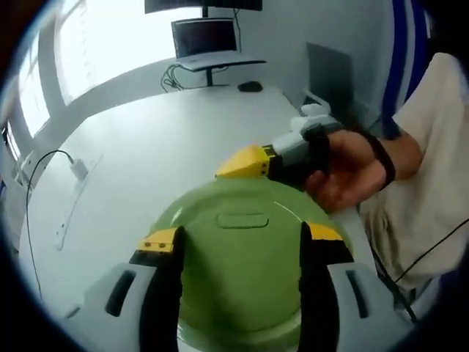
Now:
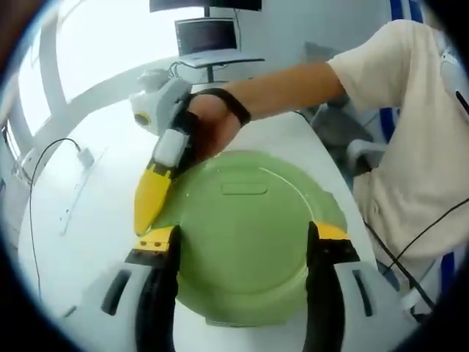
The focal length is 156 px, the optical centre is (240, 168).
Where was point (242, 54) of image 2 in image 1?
[243, 56]
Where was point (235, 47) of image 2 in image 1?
[235, 48]
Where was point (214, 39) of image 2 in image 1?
[212, 40]
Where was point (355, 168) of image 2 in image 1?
hidden
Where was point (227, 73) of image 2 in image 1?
[227, 76]
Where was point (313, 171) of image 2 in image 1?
hidden
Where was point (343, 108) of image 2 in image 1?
[345, 110]
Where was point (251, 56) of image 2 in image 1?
[252, 57]
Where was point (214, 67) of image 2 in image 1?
[213, 70]
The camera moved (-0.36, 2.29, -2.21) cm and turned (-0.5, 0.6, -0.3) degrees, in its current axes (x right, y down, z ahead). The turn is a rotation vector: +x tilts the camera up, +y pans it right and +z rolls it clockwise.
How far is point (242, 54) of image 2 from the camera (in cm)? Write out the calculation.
Same point in image 1: (243, 56)
Lens distortion: too large to triangulate
Depth by eye ≈ 62.4 cm
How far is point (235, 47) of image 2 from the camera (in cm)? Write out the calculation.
Same point in image 1: (235, 48)
Lens distortion: too large to triangulate
Depth by eye ≈ 71.9 cm
